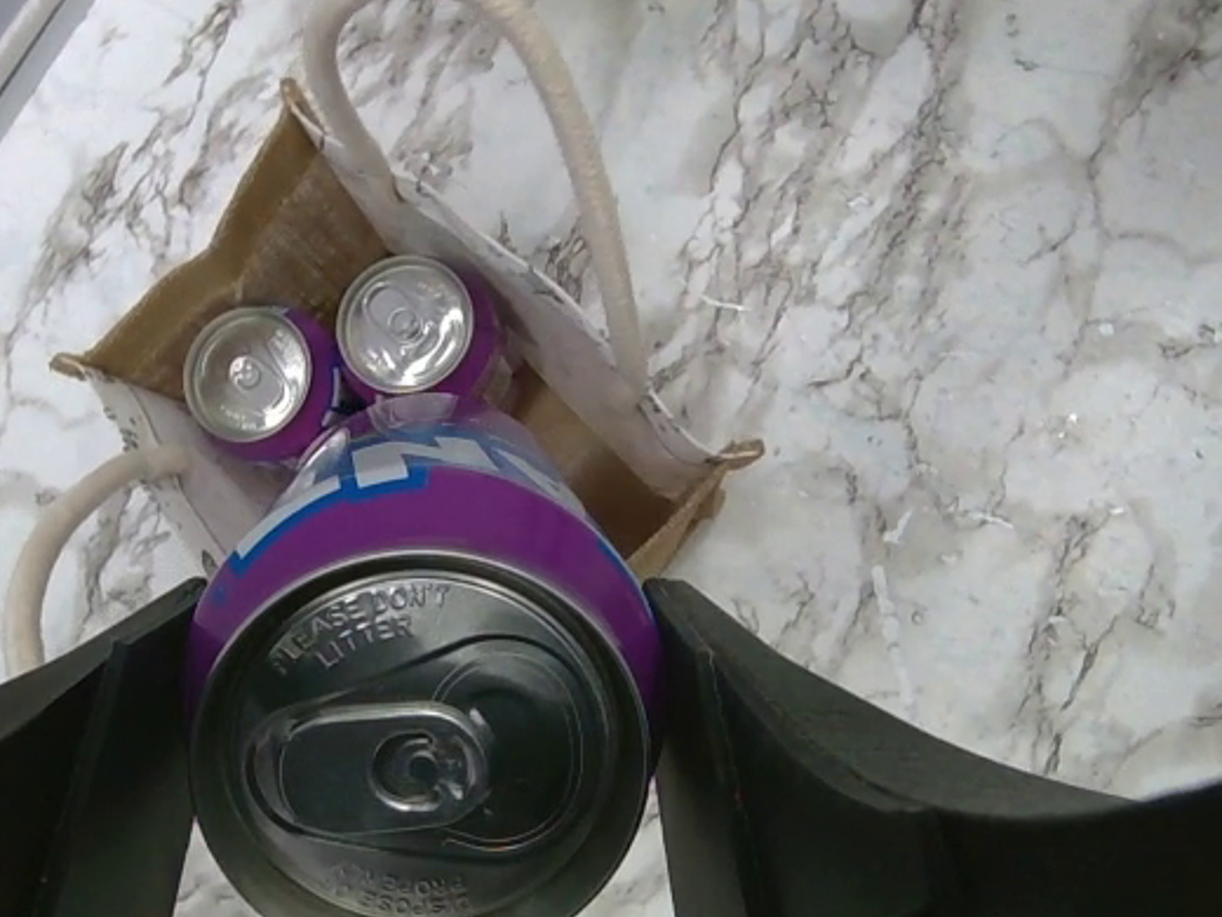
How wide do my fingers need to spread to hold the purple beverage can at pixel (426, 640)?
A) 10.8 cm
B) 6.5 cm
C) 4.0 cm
B)
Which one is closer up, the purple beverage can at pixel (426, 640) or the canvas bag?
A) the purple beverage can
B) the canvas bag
A)
